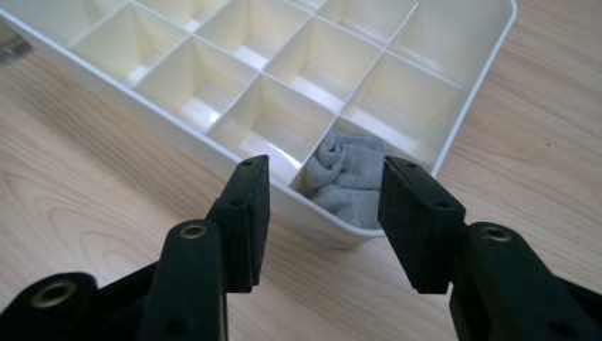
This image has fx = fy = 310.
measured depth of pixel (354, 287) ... 19.5 cm
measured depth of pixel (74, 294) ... 5.5 cm
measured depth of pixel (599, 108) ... 26.1 cm
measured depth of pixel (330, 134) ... 19.0 cm
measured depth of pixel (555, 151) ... 24.2 cm
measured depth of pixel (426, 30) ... 25.0 cm
